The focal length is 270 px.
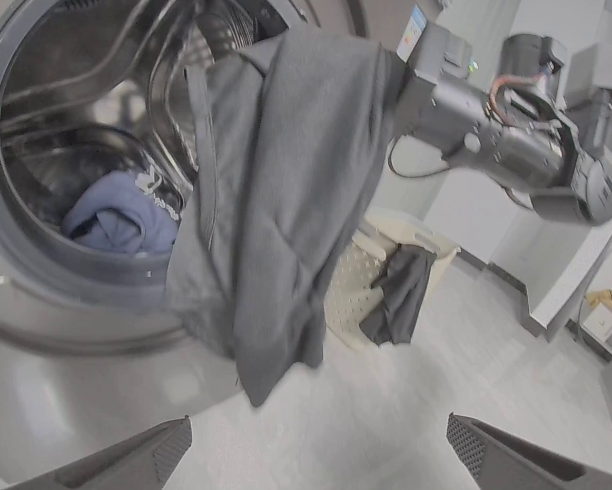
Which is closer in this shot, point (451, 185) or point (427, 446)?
point (427, 446)

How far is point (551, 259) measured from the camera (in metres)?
1.671

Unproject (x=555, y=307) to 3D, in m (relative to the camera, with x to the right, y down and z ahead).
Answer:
(1.587, 0.344, 1.308)

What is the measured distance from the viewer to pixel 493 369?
910mm

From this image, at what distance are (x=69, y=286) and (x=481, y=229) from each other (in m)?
2.648

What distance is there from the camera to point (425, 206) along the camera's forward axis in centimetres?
234.3

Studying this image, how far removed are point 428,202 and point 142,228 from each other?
242.9 centimetres

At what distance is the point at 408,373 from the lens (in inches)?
29.43

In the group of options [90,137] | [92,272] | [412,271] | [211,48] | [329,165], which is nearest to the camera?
[329,165]

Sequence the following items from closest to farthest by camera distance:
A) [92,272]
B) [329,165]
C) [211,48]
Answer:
[329,165], [92,272], [211,48]

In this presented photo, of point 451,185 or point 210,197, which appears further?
point 451,185

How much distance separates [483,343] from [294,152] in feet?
4.357

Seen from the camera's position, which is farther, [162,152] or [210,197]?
[162,152]

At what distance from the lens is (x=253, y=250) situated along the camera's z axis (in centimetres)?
18.6

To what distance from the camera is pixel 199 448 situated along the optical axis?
15.29 inches

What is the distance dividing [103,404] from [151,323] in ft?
0.466

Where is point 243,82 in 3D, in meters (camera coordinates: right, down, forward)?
(-0.044, -0.114, 0.178)

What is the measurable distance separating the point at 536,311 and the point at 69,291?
83.44 inches

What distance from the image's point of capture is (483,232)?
7.094ft

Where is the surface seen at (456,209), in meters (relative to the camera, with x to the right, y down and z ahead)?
(1.344, -0.347, 2.264)

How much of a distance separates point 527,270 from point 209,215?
2870 mm

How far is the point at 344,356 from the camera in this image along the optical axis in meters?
0.732

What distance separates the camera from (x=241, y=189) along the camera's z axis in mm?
191
